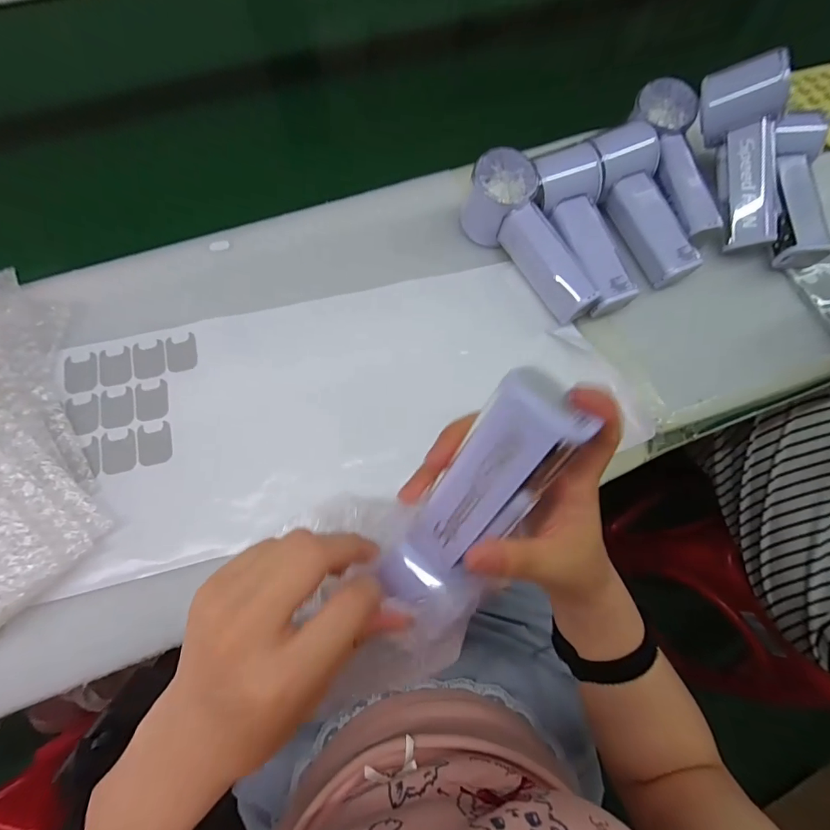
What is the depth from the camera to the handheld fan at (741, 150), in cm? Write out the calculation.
Opposite edges: (747, 59), (735, 251)
Physical size across the view ≈ 17.4 cm
Size in pixels = sqrt((747 - 735)^2 + (251 - 59)^2) = 192 px
Focal length ≈ 430 px
Depth = focal length * physical size / size in pixels = 430 * 17.4 / 192 = 39.0 cm
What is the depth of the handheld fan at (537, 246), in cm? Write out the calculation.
Opposite edges: (484, 153), (568, 324)
Physical size across the view ≈ 16.5 cm
Size in pixels = sqrt((568 - 484)^2 + (324 - 153)^2) = 191 px
Depth = focal length * physical size / size in pixels = 430 * 16.5 / 191 = 37.1 cm
